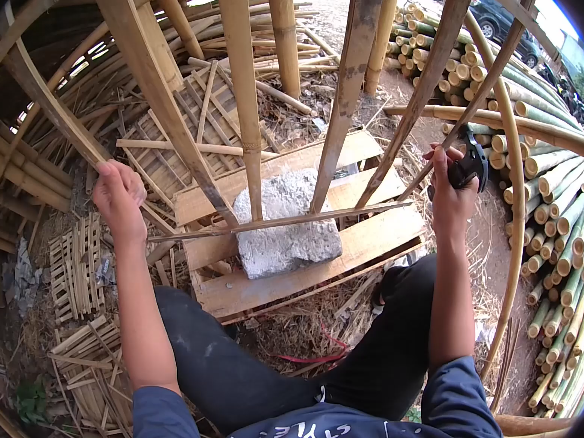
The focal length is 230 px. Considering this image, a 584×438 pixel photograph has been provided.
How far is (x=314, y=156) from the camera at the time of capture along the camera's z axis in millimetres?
595

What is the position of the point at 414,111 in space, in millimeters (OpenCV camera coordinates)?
(118, -103, 181)

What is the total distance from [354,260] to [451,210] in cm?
29.4

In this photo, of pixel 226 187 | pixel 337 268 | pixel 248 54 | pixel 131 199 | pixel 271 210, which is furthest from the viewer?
pixel 226 187

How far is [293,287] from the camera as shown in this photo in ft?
1.615

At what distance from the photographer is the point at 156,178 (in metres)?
0.832

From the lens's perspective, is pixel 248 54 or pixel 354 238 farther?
pixel 354 238

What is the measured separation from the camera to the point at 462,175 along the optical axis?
22.3cm

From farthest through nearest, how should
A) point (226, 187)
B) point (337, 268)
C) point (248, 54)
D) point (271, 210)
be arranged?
point (226, 187) → point (337, 268) → point (271, 210) → point (248, 54)

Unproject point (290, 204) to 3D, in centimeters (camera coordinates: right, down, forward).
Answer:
(-0.2, -2.8, 45.5)

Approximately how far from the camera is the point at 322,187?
13.00 inches

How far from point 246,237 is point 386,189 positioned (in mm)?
403

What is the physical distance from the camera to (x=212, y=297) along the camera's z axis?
0.483 metres

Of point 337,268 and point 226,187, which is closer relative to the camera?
point 337,268

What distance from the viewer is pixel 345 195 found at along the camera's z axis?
0.567 meters

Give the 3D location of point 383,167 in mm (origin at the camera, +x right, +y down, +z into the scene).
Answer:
(120, -67, 281)

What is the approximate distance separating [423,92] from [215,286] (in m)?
0.520

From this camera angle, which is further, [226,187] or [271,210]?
[226,187]

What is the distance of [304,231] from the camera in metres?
0.437

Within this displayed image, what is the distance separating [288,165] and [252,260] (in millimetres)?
288

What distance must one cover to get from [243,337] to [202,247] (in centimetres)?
44.0

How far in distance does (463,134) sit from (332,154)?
6.38 inches

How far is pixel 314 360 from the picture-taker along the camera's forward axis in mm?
700
